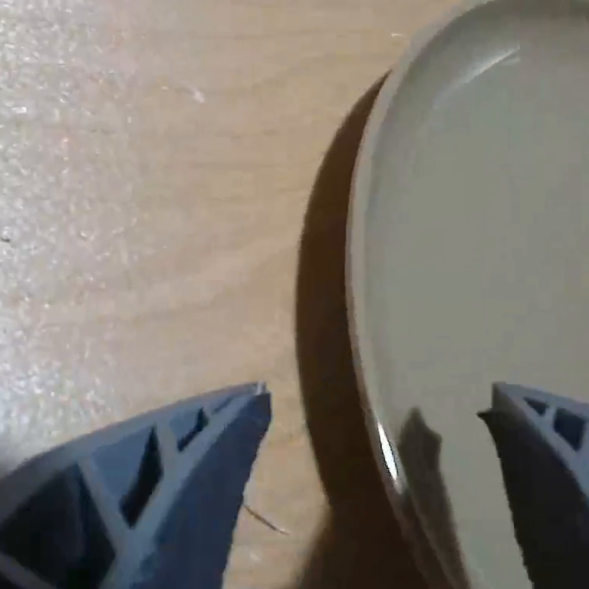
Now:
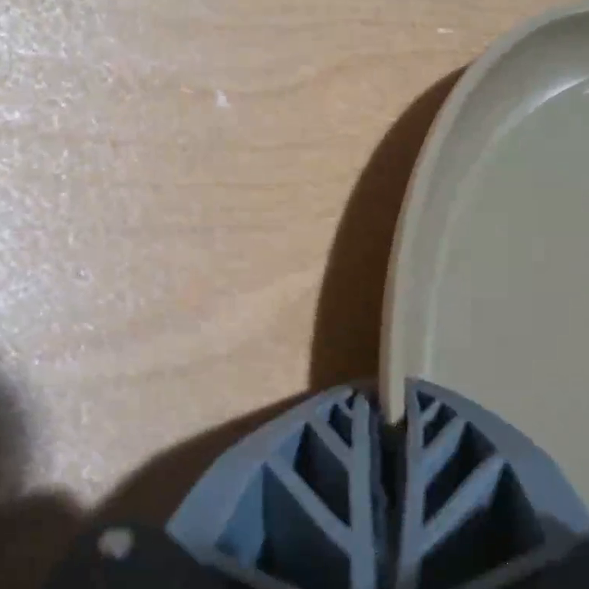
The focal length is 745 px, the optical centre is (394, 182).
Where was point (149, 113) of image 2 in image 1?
[135, 107]
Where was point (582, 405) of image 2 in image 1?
[534, 345]
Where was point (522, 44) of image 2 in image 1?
[458, 35]
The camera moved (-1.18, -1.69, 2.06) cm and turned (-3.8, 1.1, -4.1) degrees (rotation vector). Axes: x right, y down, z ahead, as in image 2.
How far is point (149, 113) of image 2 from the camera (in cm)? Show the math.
Match in image 1: (135, 107)
Lens distortion: small
Corrected for the turn = (135, 107) rotated by (3.8, -1.1, 4.1) degrees = (124, 37)
Disparity in y = 37 - 113 = -76 px
Pixels from centre = 37 - 182 = -145 px
Depth = (focal length * move down - pixels from centre * move ahead) / disparity = (745 * (-1.69) - (-145) * 2.06) / (-76) = (-1259.05 - (-298.7)) / (-76) = -960.35 / (-76) = 12.6 cm
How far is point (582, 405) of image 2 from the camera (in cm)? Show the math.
Match in image 1: (534, 345)
Lens distortion: small
Corrected for the turn = (534, 345) rotated by (3.8, -1.1, 4.1) degrees = (508, 302)
Disparity in y = 302 - 405 = -103 px
Pixels from centre = 302 - 182 = 120 px
Depth = (focal length * move down - pixels from centre * move ahead) / disparity = (745 * (-1.69) - 120 * 2.06) / (-103) = (-1259.05 - 247.2) / (-103) = -1506.25 / (-103) = 14.6 cm
